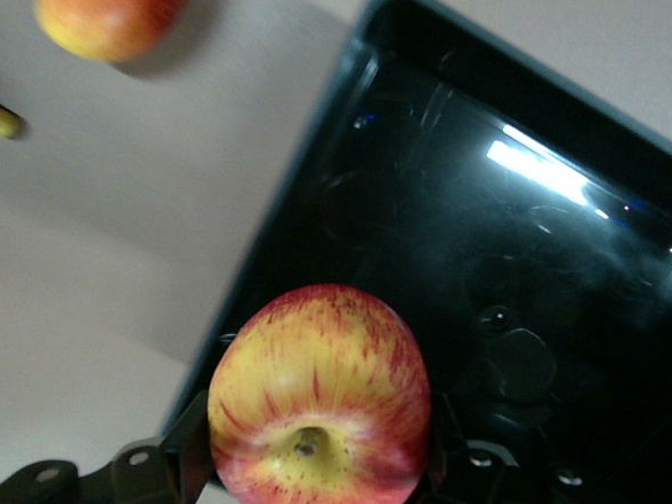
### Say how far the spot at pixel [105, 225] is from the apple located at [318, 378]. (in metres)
0.236 m.

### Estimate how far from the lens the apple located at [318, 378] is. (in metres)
0.119 m.

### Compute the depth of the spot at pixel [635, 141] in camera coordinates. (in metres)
0.179 m.

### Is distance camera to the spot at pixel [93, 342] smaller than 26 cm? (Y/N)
N.

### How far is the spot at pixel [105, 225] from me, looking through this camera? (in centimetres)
29.6 cm.

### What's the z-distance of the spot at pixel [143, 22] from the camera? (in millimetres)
219 mm.

